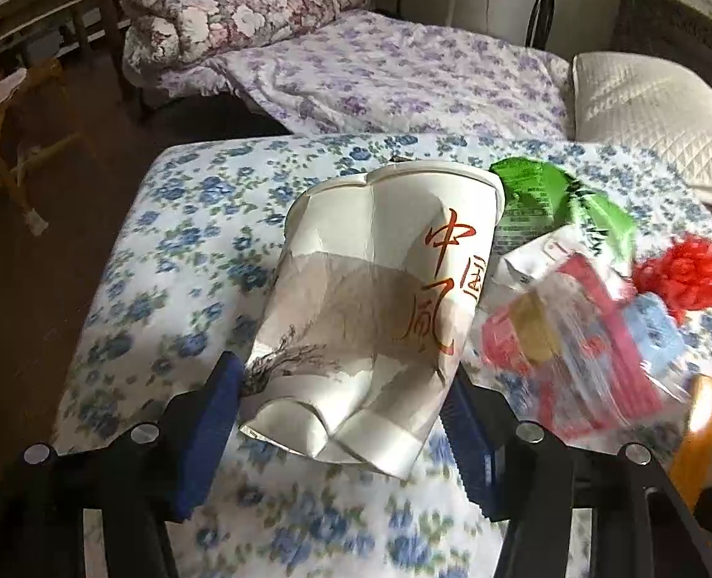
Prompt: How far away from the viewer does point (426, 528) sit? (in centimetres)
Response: 12.9

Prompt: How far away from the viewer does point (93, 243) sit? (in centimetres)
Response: 89.3

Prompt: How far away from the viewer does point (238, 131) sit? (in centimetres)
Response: 120.8

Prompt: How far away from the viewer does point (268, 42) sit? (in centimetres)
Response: 93.9

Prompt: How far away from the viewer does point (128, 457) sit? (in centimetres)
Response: 6.6

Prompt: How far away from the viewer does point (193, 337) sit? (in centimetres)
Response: 17.6

